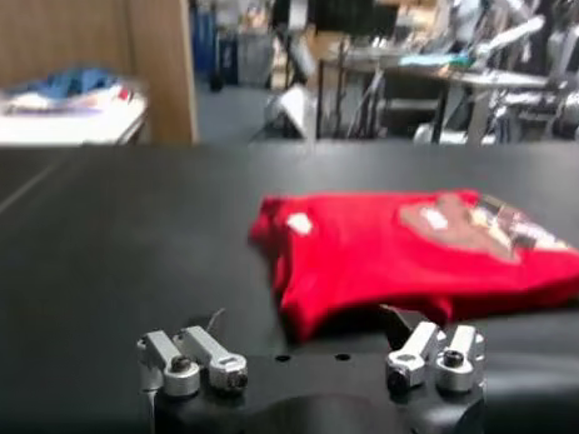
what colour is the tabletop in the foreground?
Black
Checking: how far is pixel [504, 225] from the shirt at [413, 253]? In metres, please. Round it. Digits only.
0.11
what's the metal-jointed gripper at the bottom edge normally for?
Grasping and holding objects
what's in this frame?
A gripper at the bottom edge faces a piece of red printed fabric on a black tabletop, with a cluttered, blurry workspace behind.
